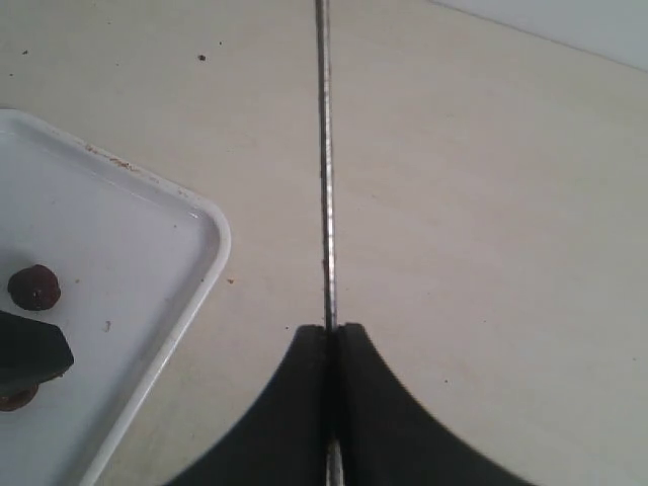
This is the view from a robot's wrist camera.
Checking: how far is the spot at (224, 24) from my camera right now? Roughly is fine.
36 centimeters
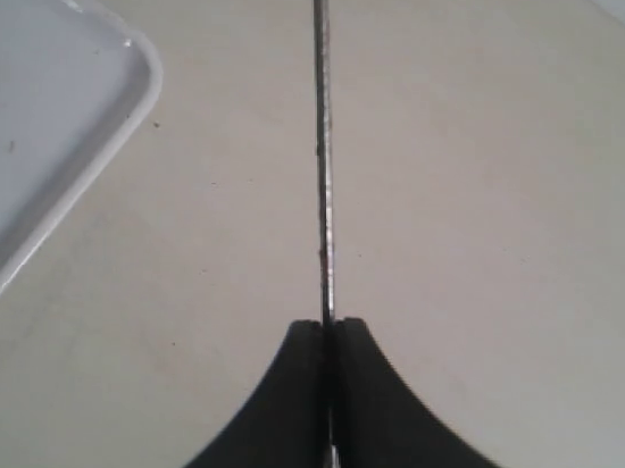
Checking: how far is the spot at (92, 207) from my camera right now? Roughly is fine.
29 centimeters
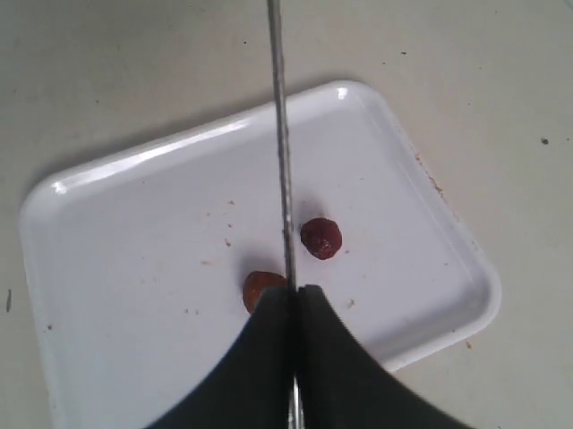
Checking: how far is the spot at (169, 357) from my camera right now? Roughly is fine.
26 centimeters
